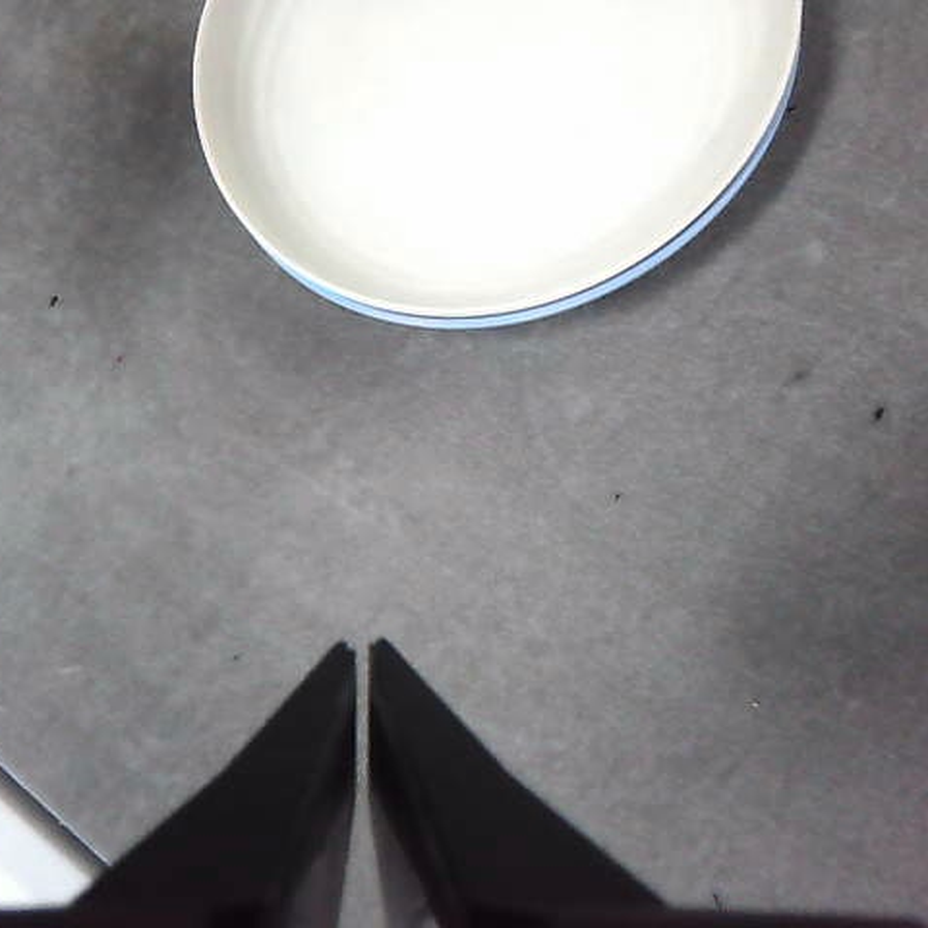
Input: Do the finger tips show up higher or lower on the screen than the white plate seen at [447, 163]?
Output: Lower
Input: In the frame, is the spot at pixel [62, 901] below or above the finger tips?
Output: Below
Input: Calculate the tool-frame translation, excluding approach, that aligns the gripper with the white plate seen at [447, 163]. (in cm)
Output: Right by 3.2cm, up by 5.9cm
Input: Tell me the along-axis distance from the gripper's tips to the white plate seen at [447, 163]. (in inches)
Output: 8.9in
